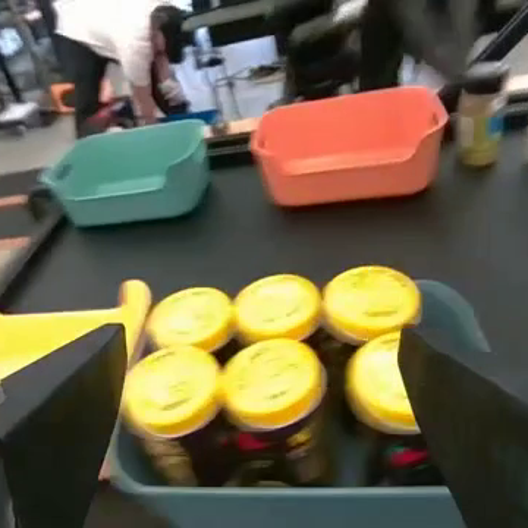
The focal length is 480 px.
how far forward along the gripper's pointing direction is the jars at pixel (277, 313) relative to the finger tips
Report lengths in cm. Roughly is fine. 15 centimeters
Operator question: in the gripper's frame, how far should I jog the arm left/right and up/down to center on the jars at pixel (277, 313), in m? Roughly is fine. right 0.02 meters / down 0.06 meters
